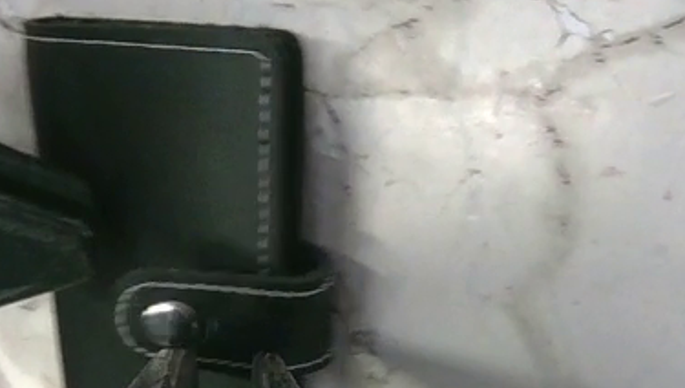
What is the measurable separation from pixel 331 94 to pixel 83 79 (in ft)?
0.181

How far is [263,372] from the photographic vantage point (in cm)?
12.5

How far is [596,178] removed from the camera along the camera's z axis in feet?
0.419

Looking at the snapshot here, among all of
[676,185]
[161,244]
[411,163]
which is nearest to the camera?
[676,185]

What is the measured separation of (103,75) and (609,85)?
9.7 cm

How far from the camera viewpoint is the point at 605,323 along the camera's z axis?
0.132 meters

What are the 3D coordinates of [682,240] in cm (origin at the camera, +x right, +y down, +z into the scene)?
(5.0, 0.7, 12.3)

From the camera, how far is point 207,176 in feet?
0.508

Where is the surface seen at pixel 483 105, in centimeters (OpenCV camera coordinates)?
(2.3, -1.4, 13.5)

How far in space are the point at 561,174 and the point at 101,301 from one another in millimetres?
107

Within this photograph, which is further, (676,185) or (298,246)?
(298,246)

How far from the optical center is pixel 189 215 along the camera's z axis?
15.9cm

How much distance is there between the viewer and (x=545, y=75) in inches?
5.07

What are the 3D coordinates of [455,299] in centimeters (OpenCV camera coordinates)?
(2.0, 1.9, 14.7)

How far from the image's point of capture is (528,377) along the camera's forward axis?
14.2 centimetres

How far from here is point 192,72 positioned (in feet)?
0.496

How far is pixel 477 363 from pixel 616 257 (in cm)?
3.3

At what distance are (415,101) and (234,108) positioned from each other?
1.31 inches

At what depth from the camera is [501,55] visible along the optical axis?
0.132m

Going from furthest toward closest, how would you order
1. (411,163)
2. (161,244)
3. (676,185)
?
(161,244)
(411,163)
(676,185)

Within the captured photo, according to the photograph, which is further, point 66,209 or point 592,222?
point 66,209

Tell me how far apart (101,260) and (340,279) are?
5.7cm

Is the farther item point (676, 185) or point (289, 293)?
point (289, 293)
